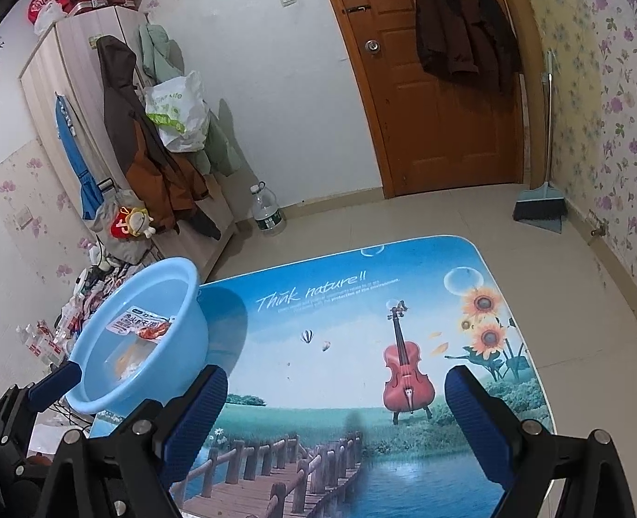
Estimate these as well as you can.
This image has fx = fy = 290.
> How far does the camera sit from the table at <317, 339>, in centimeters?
30.9 centimeters.
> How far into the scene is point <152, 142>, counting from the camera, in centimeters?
The camera is 93.2 centimeters from point <152, 142>.
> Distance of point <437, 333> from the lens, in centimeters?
The depth is 26.5 centimeters.
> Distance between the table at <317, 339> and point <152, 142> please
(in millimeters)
That's roughly 1072 millimeters.
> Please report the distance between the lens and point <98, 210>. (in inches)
35.1 inches or so.
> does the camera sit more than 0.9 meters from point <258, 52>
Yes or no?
Yes
